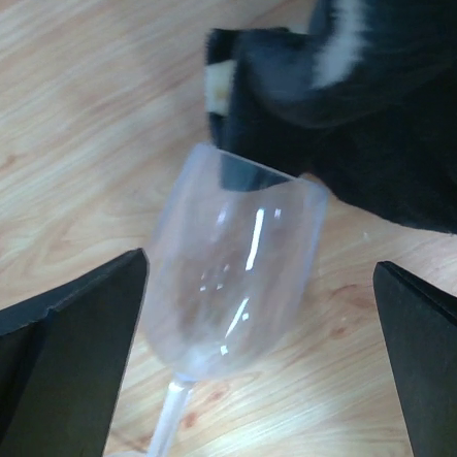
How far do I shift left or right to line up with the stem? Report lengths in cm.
left 4.3 cm
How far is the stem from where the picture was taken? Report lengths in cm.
22.0 cm
